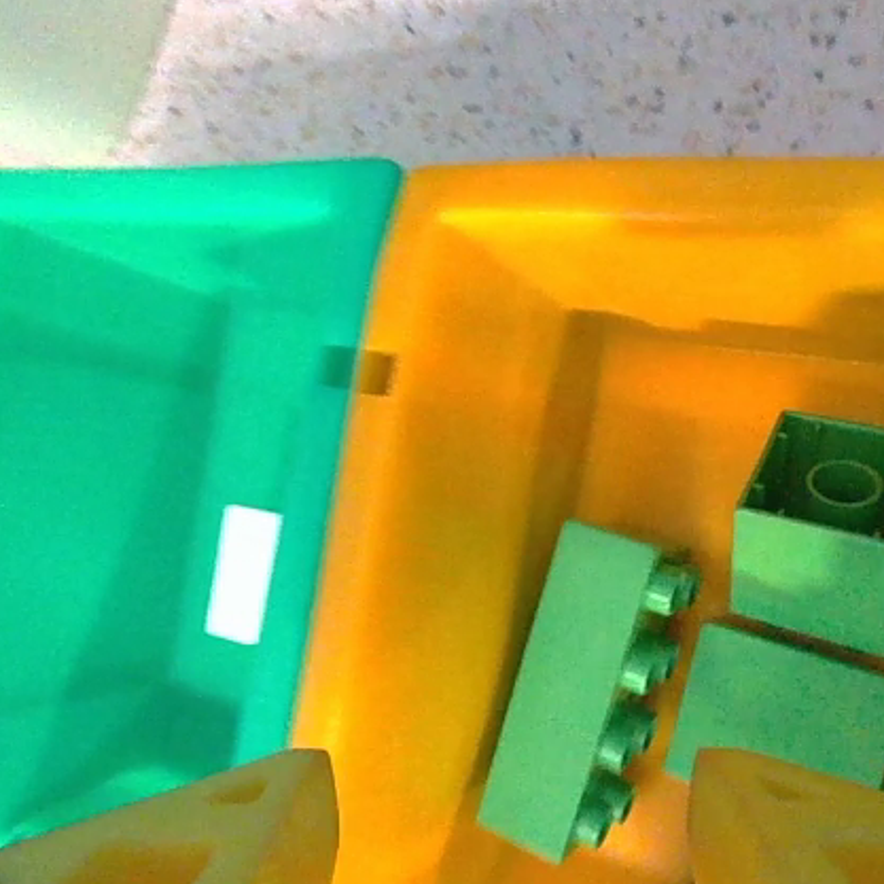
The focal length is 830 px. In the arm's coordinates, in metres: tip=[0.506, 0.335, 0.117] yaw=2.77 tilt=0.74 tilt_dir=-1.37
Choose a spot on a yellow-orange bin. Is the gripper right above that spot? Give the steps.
Yellow-orange bin: pixel (454, 391)
Where the gripper would land: (685, 709)
Gap right in the image: about -0.025 m
Gap up in the image: about 0.057 m
Image right, in the arm's axes = (cos(yaw), sin(yaw)) = (cos(2.77), sin(2.77)) = (-0.932, 0.363)
Image up, in the arm's axes = (-sin(yaw), cos(yaw)) = (-0.363, -0.932)
Move = gap right * image right + gap up * image up = -0.025 * (-0.932, 0.363) + 0.057 * (-0.363, -0.932) = (0.003, -0.062) m
Goal = tip + move = (0.506, 0.335) + (0.003, -0.062) = (0.509, 0.273) m
Length of the move = sqrt(0.003^2 + (-0.062)^2) = 0.062 m
Lined up (within 0.02 m)? 0.062 >= 0.02, so no
